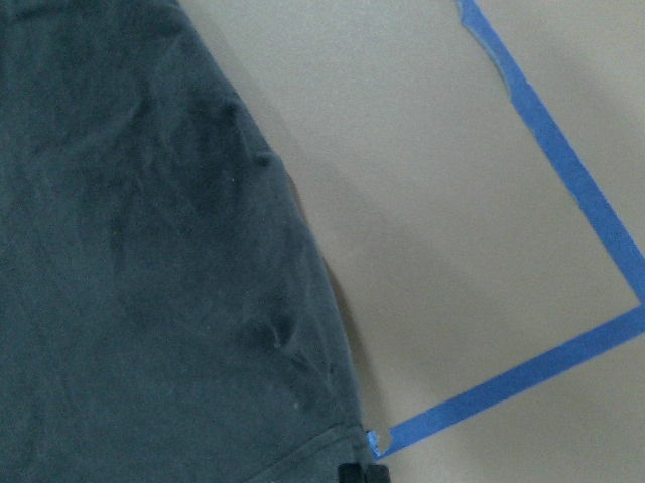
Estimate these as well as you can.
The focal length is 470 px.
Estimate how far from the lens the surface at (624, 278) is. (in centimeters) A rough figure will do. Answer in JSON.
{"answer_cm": 18}
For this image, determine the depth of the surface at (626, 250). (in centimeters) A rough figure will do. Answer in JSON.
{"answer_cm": 18}
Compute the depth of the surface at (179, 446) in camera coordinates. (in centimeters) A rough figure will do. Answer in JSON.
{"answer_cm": 22}
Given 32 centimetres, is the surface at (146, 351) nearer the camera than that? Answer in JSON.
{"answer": true}
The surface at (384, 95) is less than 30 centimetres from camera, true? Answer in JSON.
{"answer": true}
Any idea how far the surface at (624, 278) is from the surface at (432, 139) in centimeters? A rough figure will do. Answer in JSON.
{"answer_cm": 9}
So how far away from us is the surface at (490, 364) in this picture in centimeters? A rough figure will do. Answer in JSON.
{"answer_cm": 19}
